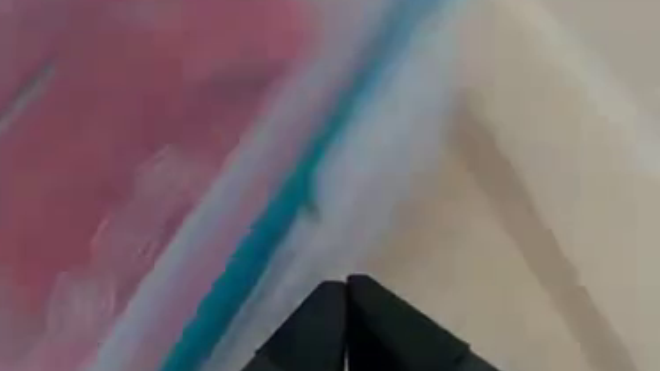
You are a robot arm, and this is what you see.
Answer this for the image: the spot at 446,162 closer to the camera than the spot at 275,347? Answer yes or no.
No
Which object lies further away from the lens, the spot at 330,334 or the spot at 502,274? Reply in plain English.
The spot at 502,274, I'd say.
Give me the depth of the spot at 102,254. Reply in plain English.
179 millimeters from the camera.
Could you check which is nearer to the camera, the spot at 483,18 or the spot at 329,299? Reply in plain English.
The spot at 329,299 is nearer.
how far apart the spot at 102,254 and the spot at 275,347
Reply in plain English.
124 millimeters or so.
